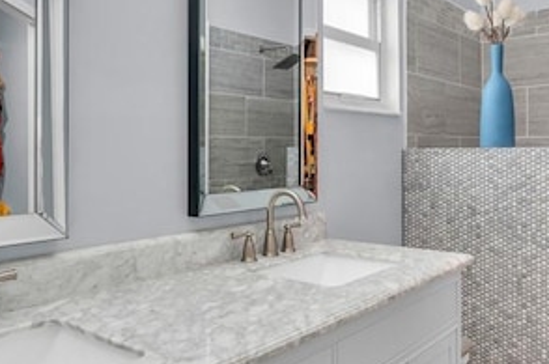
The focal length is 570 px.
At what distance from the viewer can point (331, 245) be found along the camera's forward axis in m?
2.07

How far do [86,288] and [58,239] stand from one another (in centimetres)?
14

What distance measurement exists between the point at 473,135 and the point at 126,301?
8.56ft

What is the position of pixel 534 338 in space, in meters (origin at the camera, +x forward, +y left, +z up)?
(2.42, -1.04, -0.63)

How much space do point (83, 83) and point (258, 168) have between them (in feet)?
2.36

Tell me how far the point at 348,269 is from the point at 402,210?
0.94m

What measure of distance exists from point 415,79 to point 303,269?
1289mm

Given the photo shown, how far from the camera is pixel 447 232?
2.65m

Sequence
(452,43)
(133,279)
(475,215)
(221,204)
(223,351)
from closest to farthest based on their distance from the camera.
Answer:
1. (223,351)
2. (133,279)
3. (221,204)
4. (475,215)
5. (452,43)

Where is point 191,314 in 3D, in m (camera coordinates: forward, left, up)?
(1.18, 0.18, -0.28)

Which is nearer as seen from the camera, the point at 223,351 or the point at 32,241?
the point at 223,351

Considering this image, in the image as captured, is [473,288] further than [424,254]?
Yes

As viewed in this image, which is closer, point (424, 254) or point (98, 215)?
point (98, 215)

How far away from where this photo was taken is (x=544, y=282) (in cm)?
239

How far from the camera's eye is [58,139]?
4.14 ft

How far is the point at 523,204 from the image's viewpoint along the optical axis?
242cm

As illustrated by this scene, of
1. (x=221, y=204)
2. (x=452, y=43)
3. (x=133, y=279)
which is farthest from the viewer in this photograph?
(x=452, y=43)

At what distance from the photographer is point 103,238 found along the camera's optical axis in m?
1.40

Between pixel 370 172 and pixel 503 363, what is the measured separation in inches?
38.0

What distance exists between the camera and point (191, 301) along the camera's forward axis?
128 centimetres

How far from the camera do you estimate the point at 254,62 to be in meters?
1.85

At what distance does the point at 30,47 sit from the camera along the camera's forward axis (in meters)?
1.21

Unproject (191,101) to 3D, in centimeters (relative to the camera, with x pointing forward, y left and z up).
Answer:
(162, 25, 24)
